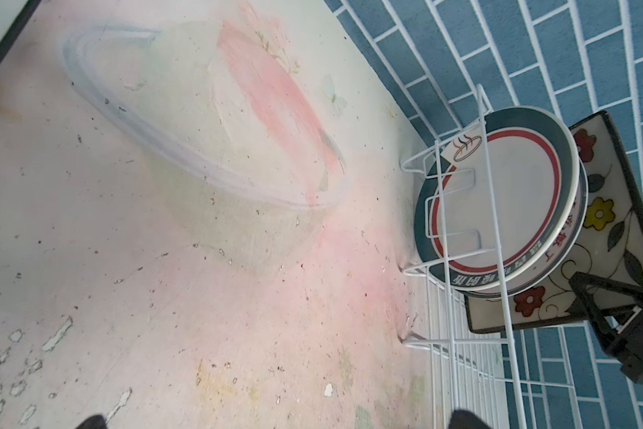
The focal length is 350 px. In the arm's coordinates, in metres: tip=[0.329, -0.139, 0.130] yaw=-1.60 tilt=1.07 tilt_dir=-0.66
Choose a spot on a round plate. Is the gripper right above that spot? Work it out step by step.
Round plate: at (532, 144)
Going straight down, the gripper lands at: (106, 385)
Offset right in the picture ≈ 0.326 m
Offset up in the picture ≈ 0.195 m
Picture right, in the arm's axes = (cos(yaw), sin(yaw)) = (cos(-1.60), sin(-1.60)) = (-0.029, -1.000)
Picture up, in the arm's axes = (-sin(yaw), cos(yaw)) = (1.000, -0.029)
Move = offset right · picture right + offset up · picture up = 0.326 · (-0.029, -1.000) + 0.195 · (1.000, -0.029) = (0.186, -0.332) m
Goal = tip + move = (0.329, -0.139) + (0.186, -0.332) = (0.515, -0.471) m
Length of the move = √(0.186² + (-0.332)²) = 0.381 m
Lined up (within 0.02 m)? 0.381 ≥ 0.02, so no
